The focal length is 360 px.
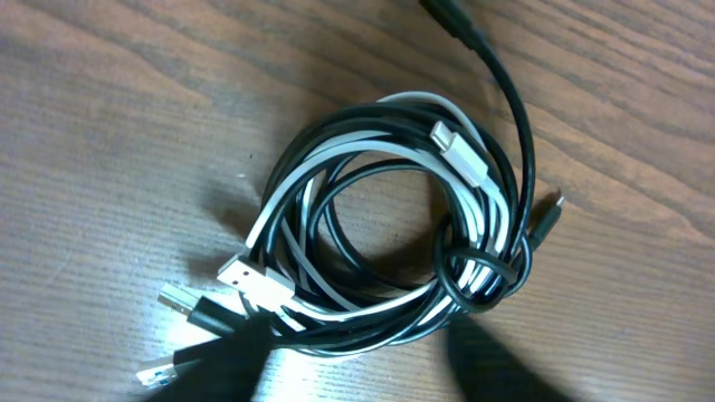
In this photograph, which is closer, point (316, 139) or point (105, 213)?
point (316, 139)

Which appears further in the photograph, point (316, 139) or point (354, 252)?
point (354, 252)

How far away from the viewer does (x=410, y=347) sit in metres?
0.190

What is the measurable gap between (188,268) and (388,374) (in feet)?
0.376

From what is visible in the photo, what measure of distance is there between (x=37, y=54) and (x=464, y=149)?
16.4cm

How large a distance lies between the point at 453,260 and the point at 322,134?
6.9 cm

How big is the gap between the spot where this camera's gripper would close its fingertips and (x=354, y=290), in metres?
0.081

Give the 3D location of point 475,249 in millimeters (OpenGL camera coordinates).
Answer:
(42, -18, -133)

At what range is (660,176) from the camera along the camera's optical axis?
0.192 m

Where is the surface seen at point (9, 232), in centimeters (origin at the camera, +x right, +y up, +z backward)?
(-14.6, -1.3, -15.0)

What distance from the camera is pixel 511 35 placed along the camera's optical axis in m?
0.165

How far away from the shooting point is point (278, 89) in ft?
0.507

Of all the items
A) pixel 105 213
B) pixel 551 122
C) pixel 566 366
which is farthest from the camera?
pixel 566 366

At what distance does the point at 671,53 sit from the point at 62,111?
27.9 cm

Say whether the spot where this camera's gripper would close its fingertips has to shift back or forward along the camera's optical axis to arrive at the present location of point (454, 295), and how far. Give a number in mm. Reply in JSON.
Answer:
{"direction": "forward", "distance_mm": 41}

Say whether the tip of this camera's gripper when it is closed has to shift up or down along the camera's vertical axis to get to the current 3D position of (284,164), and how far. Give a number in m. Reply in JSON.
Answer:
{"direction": "up", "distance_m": 0.047}

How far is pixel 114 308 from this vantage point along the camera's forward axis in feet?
0.533

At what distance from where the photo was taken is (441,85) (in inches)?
6.48

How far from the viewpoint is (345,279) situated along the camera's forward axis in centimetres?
17.7

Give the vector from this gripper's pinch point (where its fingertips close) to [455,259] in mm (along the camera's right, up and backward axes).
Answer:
(37, 11, -44)

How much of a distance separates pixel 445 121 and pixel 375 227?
6.8 cm

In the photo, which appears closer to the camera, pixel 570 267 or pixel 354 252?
pixel 354 252

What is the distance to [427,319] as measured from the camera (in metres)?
0.148

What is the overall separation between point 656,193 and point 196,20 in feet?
0.791

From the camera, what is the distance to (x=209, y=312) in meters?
0.126

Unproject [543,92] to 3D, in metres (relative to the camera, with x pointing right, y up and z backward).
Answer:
(0.088, 0.052, -0.173)

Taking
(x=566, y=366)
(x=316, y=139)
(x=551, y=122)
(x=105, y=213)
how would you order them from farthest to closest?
(x=566, y=366) → (x=551, y=122) → (x=105, y=213) → (x=316, y=139)
